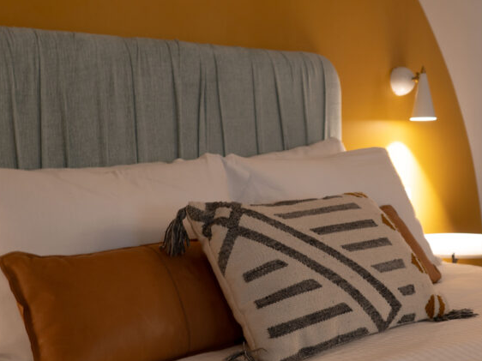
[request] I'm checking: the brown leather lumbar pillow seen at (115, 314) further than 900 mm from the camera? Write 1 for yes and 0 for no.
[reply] 1
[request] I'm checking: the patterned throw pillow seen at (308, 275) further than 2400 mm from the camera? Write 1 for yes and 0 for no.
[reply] 0
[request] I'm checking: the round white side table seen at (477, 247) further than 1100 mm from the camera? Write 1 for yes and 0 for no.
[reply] 1
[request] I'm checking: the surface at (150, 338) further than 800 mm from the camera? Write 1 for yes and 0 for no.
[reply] 1
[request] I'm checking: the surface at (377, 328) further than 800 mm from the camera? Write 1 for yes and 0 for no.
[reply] 1
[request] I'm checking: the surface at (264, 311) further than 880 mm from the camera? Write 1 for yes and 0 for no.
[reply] 1
